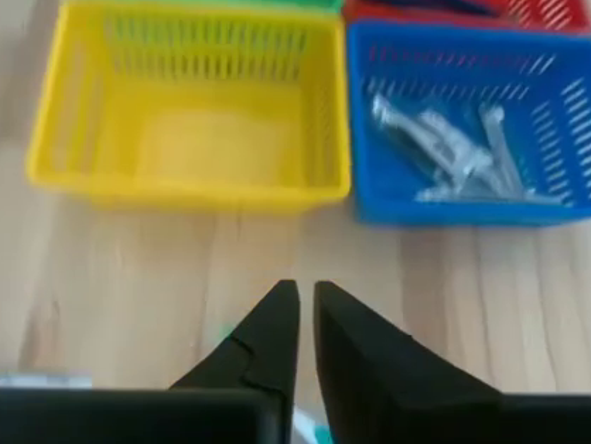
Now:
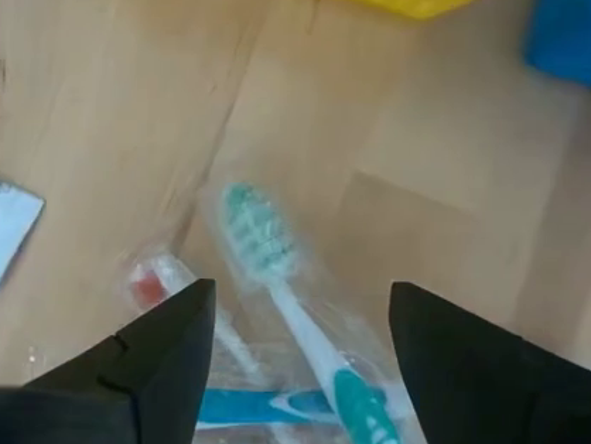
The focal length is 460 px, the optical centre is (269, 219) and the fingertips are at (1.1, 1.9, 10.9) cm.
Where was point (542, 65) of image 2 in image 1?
[369, 224]
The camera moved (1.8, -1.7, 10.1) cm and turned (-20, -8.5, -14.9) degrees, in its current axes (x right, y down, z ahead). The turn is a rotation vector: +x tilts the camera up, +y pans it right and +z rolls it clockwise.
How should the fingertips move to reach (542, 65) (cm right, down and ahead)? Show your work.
Same point in image 1: (369, 224)
Lens distortion: small
Without the rotation = (369, 224) rotated by (20, 8.5, 14.9) degrees = (467, 94)
Disparity in x = 467 - 542 = -75 px
Pixels from centre = 467 - 269 = 198 px
Depth = (focal length · move right - pixels from centre · move ahead) / disparity = (460 · 1.8 - 198 · 10.1) / (-75) = (828 - 1999.8) / (-75) = -1171.8 / (-75) = 15.6 cm
Right of the camera ≈ 9.4 cm
Down from the camera ≈ -5.3 cm
From the fingertips = (right, down, depth) - fingertips = (9.4, -5.3, 15.6) - (1.1, 1.9, 10.9) = (8.3, -7.2, 4.7) cm
Would the fingertips close on that exact spot? no
